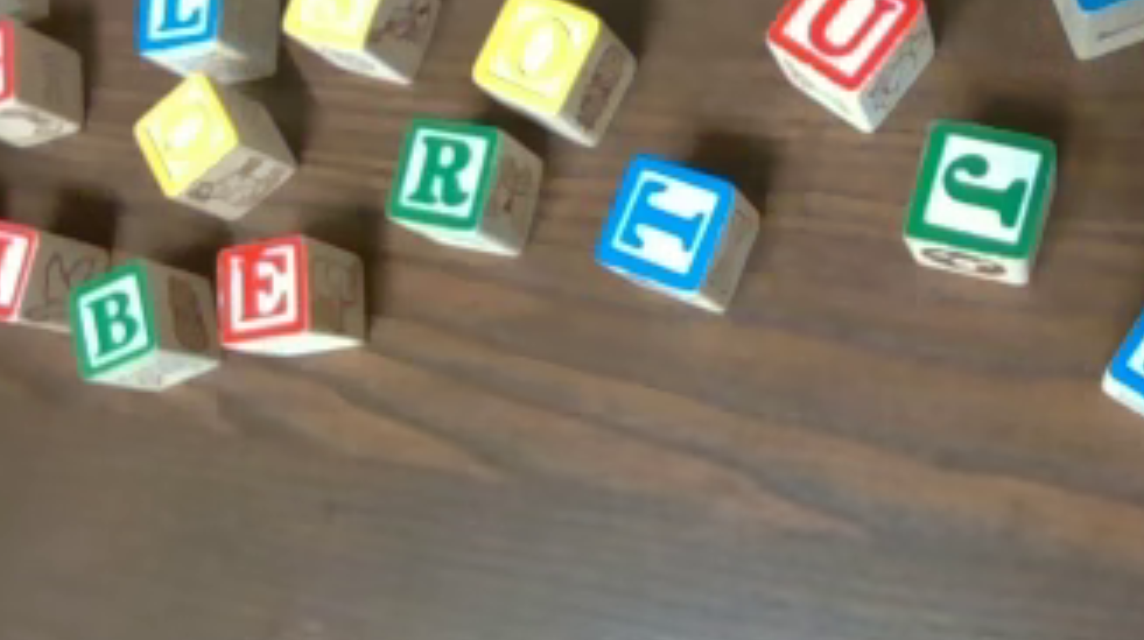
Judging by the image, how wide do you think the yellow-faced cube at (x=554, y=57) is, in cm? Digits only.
4
